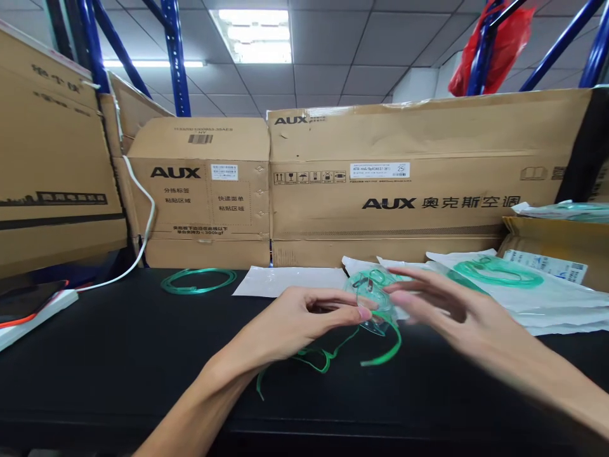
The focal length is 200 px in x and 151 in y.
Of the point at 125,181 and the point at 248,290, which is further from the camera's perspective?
the point at 125,181

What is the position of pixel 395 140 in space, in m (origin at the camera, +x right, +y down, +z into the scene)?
(0.216, -0.277, 0.480)

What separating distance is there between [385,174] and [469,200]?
230 mm

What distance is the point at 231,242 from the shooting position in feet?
1.786

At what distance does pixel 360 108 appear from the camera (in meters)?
0.498

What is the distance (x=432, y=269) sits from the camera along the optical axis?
0.526 meters

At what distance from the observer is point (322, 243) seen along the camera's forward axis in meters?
0.539

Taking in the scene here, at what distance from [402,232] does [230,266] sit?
1.584ft

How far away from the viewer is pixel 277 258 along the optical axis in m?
0.558

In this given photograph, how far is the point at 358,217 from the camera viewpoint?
51.3 cm

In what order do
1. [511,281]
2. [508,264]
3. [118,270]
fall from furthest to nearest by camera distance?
[118,270] > [508,264] > [511,281]

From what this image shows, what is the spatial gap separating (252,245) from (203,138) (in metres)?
0.386

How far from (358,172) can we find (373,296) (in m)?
0.391

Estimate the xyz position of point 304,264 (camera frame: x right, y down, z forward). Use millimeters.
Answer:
(-2, 135, 561)

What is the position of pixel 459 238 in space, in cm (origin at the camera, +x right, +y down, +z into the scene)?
(41.0, 3.7, 53.5)

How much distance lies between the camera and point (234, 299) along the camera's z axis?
39.4 centimetres

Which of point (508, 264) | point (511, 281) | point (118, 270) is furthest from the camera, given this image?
point (118, 270)

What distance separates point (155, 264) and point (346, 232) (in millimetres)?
556

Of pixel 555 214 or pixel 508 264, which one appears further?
pixel 508 264

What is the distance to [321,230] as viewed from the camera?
528 mm

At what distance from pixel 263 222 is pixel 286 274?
18.8cm

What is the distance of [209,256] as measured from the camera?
55.4 cm

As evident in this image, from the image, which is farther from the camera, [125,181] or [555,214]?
[125,181]
